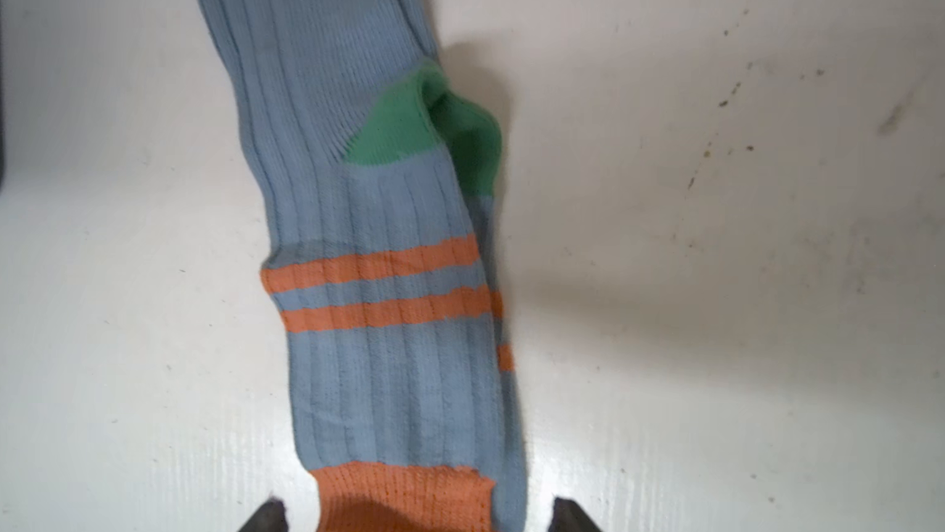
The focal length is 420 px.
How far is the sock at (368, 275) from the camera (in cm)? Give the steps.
Real size ~ 8.9 cm
Opposite edges: (273, 296), (479, 251)
Size in the image = sqrt((479 - 273)**2 + (296 - 251)**2) = 211 px
Distance from the camera = focal length * real size / size in the image = 420 * 8.9 / 211 = 17.7 cm
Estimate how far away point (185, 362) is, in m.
0.208
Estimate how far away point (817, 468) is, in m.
0.140
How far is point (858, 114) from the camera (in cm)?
13.0
